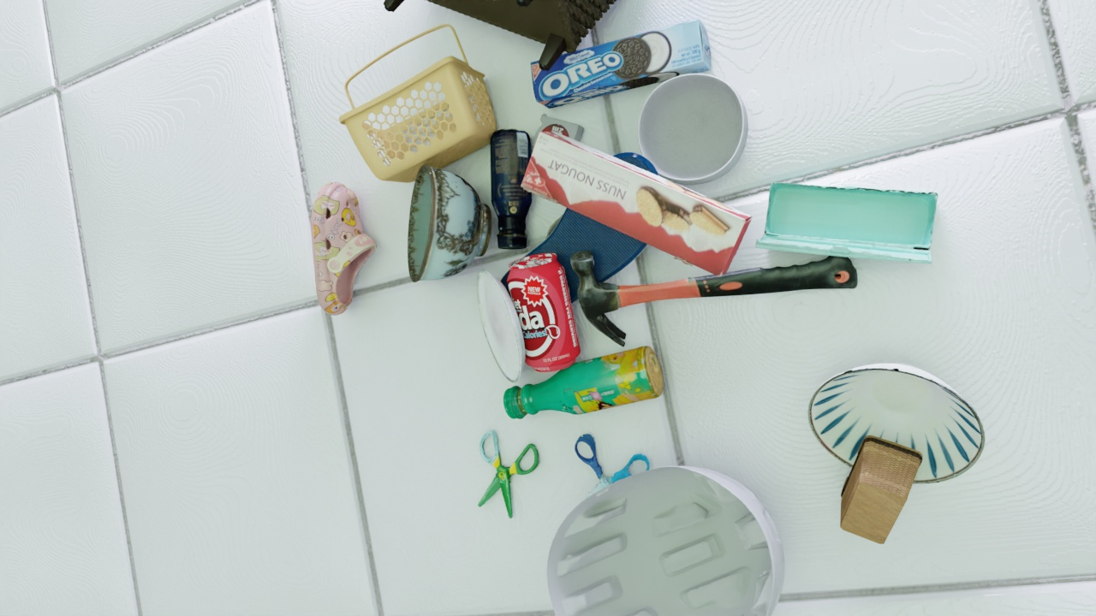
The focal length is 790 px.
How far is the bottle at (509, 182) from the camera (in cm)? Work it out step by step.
Edge pixels: (511, 129), (511, 249)
Actual span ≈ 16.3 cm
Span in pixels = 249 - 129 = 120 px
Depth = focal length * actual span / span in pixels = 790 * 16.3 / 120 = 107.3 cm
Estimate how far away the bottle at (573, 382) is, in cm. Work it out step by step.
Edge pixels: (504, 407), (662, 369)
Actual span ≈ 21.3 cm
Span in pixels = sqrt((662 - 504)^2 + (407 - 369)^2) = 163 px
Depth = focal length * actual span / span in pixels = 790 * 21.3 / 163 = 103.2 cm
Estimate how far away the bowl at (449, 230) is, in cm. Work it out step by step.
Edge pixels: (437, 168), (437, 279)
Actual span ≈ 15.2 cm
Span in pixels = 279 - 168 = 111 px
Depth = focal length * actual span / span in pixels = 790 * 15.2 / 111 = 108.2 cm
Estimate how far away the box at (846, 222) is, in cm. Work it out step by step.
Edge pixels: (766, 215), (933, 227)
Actual span ≈ 19.2 cm
Span in pixels = sqrt((933 - 766)^2 + (227 - 215)^2) = 167 px
Depth = focal length * actual span / span in pixels = 790 * 19.2 / 167 = 90.8 cm
